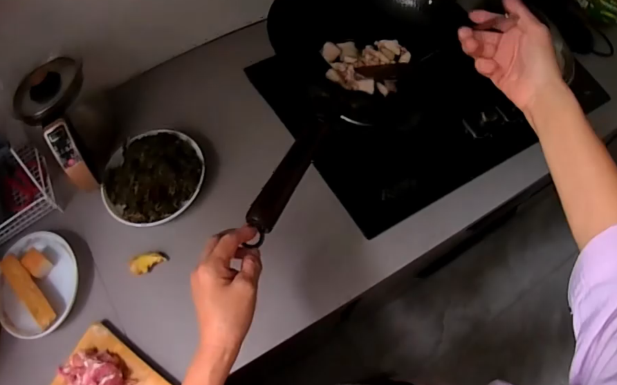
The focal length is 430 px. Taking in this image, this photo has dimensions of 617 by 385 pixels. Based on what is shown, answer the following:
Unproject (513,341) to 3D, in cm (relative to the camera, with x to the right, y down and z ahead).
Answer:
(76.0, 52.4, 137.4)

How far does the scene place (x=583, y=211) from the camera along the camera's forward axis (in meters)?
0.322

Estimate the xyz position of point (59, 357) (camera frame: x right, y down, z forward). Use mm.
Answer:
(-401, 240, 554)

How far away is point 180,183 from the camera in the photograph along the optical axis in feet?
2.060

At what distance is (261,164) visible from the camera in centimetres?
68.9

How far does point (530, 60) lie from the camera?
1.152ft

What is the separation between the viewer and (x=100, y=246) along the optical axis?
62.4cm

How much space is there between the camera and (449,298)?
134.4cm

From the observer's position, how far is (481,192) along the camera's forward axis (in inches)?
27.69

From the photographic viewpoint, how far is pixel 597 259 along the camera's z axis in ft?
0.987

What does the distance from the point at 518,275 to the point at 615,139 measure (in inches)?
27.27

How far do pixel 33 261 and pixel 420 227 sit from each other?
61.9 centimetres

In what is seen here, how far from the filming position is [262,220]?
459mm

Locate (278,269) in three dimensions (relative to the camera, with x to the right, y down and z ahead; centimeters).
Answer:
(-4.3, 11.0, 60.5)
